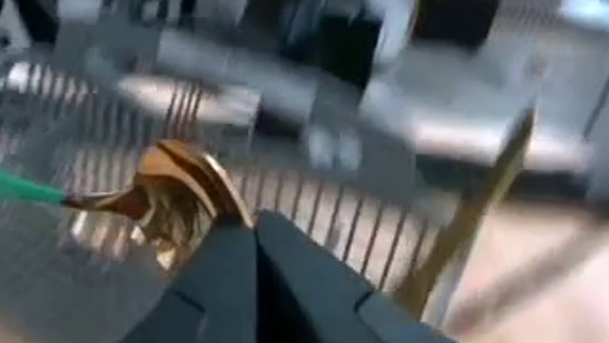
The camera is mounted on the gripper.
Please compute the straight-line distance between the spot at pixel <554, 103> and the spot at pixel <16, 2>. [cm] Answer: They're about 345.4 centimetres apart.
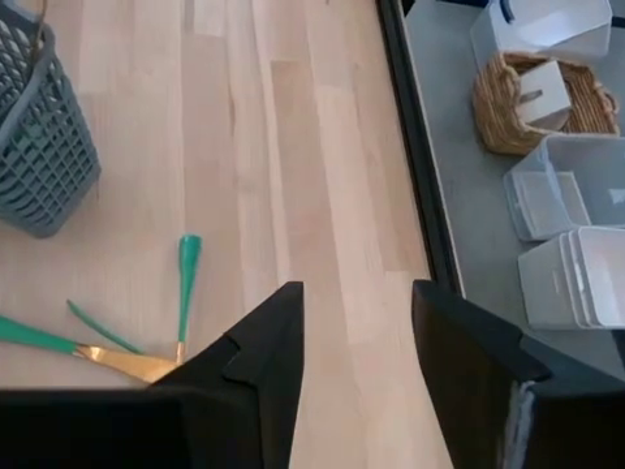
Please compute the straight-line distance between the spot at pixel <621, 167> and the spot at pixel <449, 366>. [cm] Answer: They're about 186.8 centimetres apart.
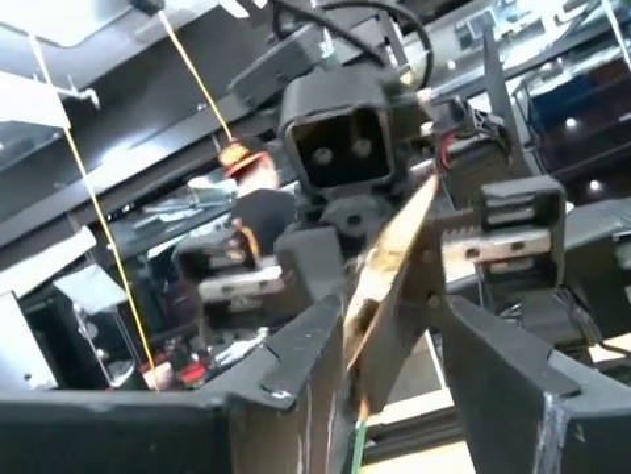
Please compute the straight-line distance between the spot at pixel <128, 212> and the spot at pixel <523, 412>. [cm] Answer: They're about 408.3 centimetres apart.
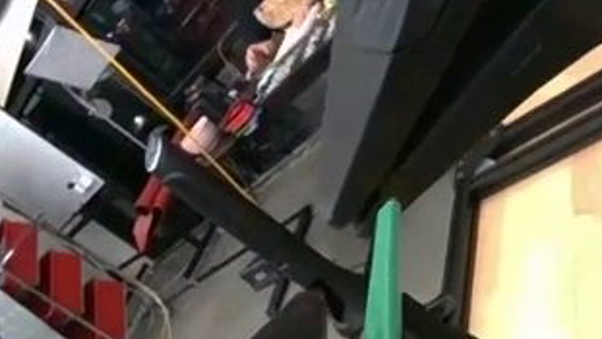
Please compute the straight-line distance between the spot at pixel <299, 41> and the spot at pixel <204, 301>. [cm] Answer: They're about 217.0 centimetres apart.
